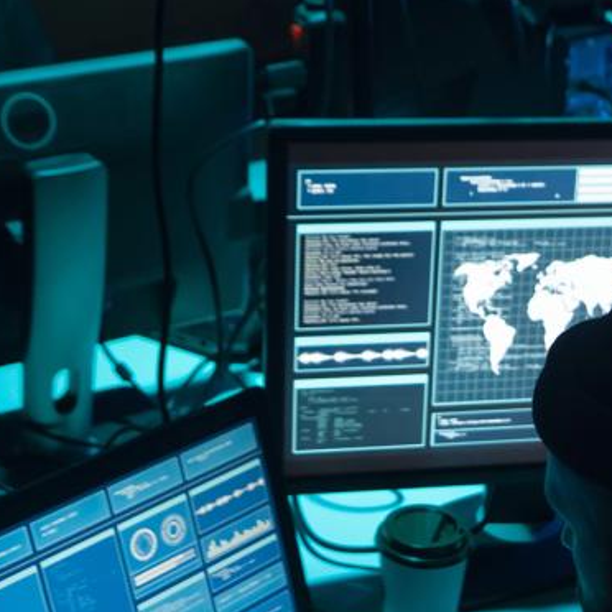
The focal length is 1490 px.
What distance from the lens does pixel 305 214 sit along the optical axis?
55.3 inches

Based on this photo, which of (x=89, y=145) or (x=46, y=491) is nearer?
(x=46, y=491)

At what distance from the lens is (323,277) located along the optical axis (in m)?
1.43

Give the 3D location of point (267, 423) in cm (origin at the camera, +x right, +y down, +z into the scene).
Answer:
(-4, 11, 138)

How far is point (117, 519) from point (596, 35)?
3.34ft

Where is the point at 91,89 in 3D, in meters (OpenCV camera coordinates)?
(-0.23, -0.23, 1.66)

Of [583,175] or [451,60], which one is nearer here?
[583,175]

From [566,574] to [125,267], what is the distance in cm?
63

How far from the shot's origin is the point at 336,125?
1373 mm

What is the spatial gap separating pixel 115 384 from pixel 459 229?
2.21 feet

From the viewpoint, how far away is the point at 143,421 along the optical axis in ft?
6.05

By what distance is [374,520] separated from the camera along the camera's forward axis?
1660mm

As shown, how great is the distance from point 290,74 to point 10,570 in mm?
823

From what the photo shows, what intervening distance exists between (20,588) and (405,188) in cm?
52

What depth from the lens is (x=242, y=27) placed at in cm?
413

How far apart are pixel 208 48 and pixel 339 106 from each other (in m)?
0.24

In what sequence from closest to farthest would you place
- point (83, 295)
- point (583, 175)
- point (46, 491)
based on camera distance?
point (46, 491) → point (583, 175) → point (83, 295)

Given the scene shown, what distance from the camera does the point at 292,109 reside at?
1.87m

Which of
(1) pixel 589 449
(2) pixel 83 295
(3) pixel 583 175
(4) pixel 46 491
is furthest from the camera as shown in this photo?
(2) pixel 83 295

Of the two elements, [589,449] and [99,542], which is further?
[99,542]

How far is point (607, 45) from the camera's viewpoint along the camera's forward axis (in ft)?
6.42

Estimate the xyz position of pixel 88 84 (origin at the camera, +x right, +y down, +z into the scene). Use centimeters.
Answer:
(-23, -24, 166)

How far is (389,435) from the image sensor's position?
150cm
